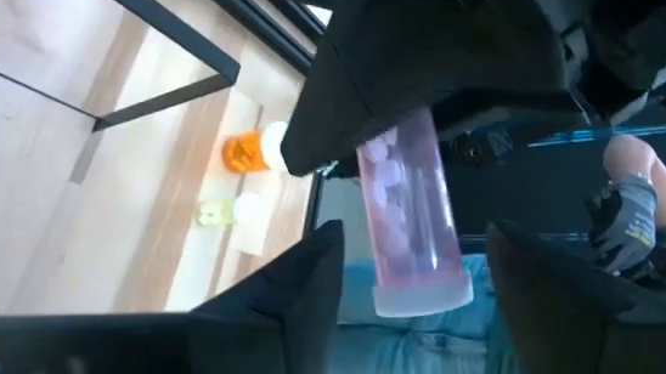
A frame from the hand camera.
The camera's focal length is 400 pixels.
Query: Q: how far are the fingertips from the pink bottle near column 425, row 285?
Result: 1.6 centimeters.
